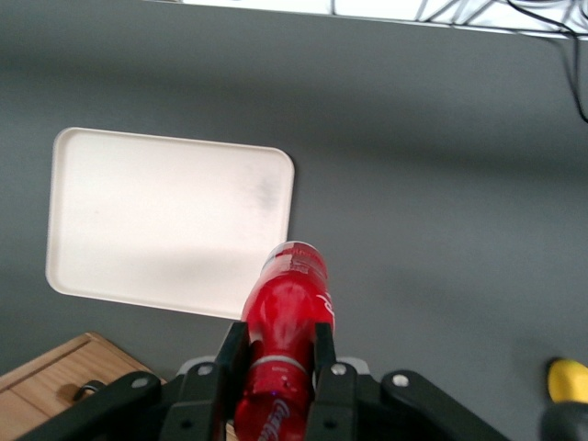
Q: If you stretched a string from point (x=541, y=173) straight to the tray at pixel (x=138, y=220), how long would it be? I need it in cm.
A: about 61.9 centimeters
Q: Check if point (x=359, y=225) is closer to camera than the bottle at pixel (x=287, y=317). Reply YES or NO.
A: NO
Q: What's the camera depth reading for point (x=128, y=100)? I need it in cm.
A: about 55.8 centimeters
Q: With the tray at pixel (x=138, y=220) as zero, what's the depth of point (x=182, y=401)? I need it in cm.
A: about -46.9 centimeters
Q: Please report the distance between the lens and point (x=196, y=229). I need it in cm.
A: about 55.3 centimeters
